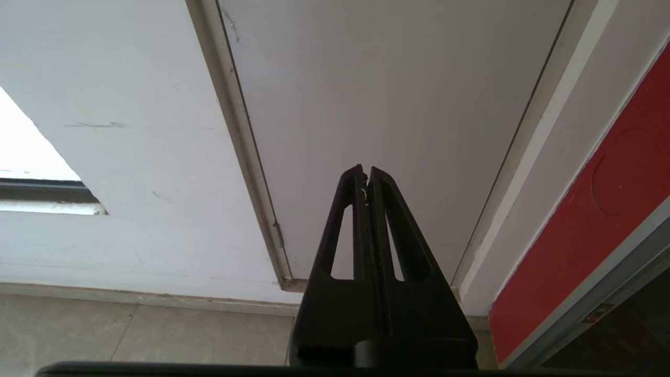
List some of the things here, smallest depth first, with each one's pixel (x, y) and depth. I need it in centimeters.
red panel: [627, 177]; 51.3 cm
white door: [434, 96]; 58.7 cm
window: [34, 177]; 94.1 cm

